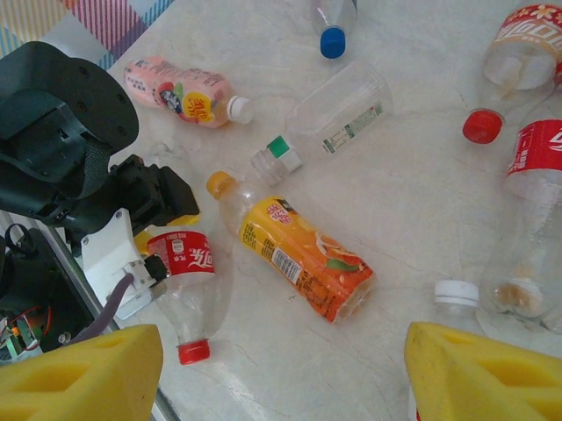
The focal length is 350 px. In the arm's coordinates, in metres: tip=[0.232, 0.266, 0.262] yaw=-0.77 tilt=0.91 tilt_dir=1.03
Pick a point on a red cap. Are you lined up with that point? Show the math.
Red cap: at (483, 124)
Spot straight below the gripper: (359, 356)
Offset right in the image ≈ 0.133 m
Offset up in the image ≈ 0.190 m
Image right, in the arm's axes = (cos(yaw), sin(yaw)) = (cos(-0.77), sin(-0.77)) = (0.718, -0.696)
Image up, in the arm's axes = (-sin(yaw), cos(yaw)) = (0.696, 0.718)
Move = offset right * image right + offset up * image up = 0.133 * (0.718, -0.696) + 0.190 * (0.696, 0.718) = (0.228, 0.044) m
Goal = tip + move = (0.232, 0.266) + (0.228, 0.044) = (0.460, 0.310) m
Length of the move = sqrt(0.228^2 + 0.044^2) = 0.232 m
Lined up (within 0.02 m)? 0.232 >= 0.02, so no
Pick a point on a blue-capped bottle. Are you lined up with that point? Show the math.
Blue-capped bottle: at (335, 17)
Spot straight below the gripper: (359, 356)
Offset right in the image ≈ 0.014 m, ignoring height (the point only appears left of the landing spot because of the viewpoint)
Offset up in the image ≈ 0.375 m
Image right, in the arm's axes = (cos(yaw), sin(yaw)) = (cos(-0.77), sin(-0.77)) = (0.718, -0.696)
Image up, in the arm's axes = (-sin(yaw), cos(yaw)) = (0.696, 0.718)
Move = offset right * image right + offset up * image up = 0.014 * (0.718, -0.696) + 0.375 * (0.696, 0.718) = (0.271, 0.260) m
Goal = tip + move = (0.232, 0.266) + (0.271, 0.260) = (0.503, 0.526) m
Length of the move = sqrt(0.271^2 + 0.260^2) = 0.376 m
Lined up (within 0.02 m)? 0.376 >= 0.02, so no
